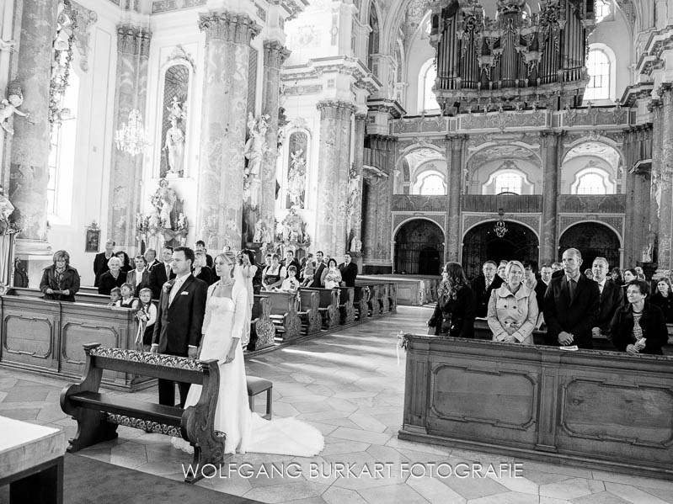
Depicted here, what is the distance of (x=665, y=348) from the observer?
21.4 ft

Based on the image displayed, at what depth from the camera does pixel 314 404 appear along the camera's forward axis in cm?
646

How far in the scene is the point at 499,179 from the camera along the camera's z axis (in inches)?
1271

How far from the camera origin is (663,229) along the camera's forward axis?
16.4 metres

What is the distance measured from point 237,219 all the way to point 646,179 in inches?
685

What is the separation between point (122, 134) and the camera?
12428 mm

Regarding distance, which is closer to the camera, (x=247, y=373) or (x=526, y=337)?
(x=526, y=337)

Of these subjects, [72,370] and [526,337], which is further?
[72,370]

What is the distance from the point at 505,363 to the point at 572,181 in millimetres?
30033

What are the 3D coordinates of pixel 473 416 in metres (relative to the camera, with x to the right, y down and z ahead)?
(1.25, 1.50, 4.99)

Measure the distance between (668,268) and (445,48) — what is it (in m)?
14.5

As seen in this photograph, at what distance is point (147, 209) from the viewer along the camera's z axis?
13.7 metres

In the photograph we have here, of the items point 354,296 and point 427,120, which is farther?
point 427,120

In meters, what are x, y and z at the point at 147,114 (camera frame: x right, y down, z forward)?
(-4.71, -3.43, 13.97)

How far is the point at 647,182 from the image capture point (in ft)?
72.2

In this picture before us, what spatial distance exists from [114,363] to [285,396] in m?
2.47

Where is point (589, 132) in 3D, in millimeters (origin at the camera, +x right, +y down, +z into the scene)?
(10968, -5191, 23746)

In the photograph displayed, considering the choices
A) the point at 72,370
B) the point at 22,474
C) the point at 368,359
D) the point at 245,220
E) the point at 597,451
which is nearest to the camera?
the point at 22,474

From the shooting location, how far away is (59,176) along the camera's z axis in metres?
12.9

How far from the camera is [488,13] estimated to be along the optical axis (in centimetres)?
2829

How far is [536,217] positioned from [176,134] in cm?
1733

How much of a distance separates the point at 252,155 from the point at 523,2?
17431 millimetres

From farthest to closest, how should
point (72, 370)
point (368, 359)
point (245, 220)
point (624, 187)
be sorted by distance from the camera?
point (624, 187)
point (245, 220)
point (368, 359)
point (72, 370)
